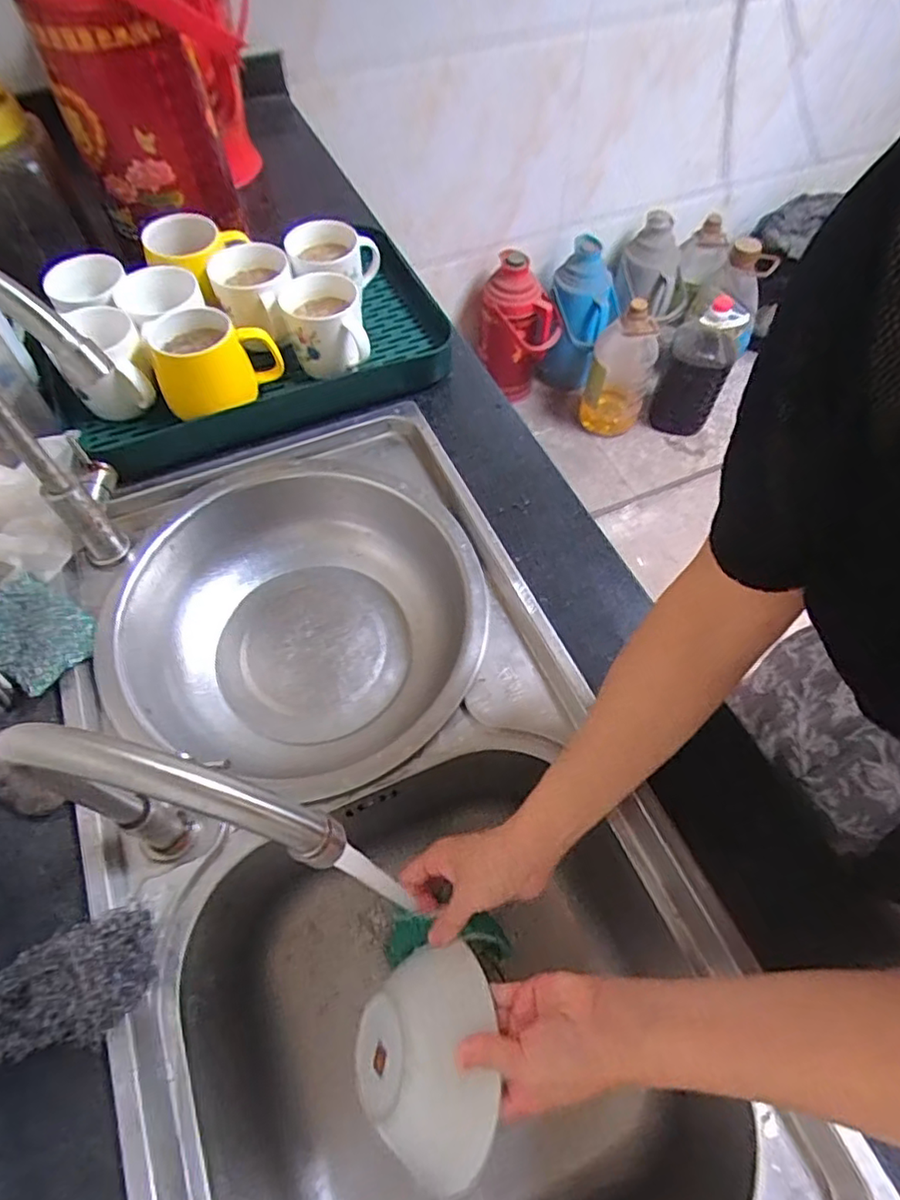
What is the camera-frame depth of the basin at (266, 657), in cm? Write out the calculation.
Edge pixels: (95, 634), (488, 634)
Physical span across the view ≈ 38.5 cm
Span in the image = 488 − 95 = 393 px
Focal length ≈ 610 px
Depth = focal length × physical span ÷ span in the image = 610 × 38.5 ÷ 393 = 59.8 cm
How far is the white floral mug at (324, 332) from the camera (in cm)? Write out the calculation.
Edge pixels: (310, 272), (340, 376)
Physical span across the view ≈ 11.6 cm
Span in the image = √((340 − 310)² + (376 − 272)²) = 108 px
Depth = focal length × physical span ÷ span in the image = 610 × 11.6 ÷ 108 = 65.5 cm
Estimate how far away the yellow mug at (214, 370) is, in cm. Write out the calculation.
Edge pixels: (157, 382), (278, 347)
Physical span across the view ≈ 12.8 cm
Span in the image = √((278 − 157)² + (382 − 347)²) = 126 px
Depth = focal length × physical span ÷ span in the image = 610 × 12.8 ÷ 126 = 62.0 cm
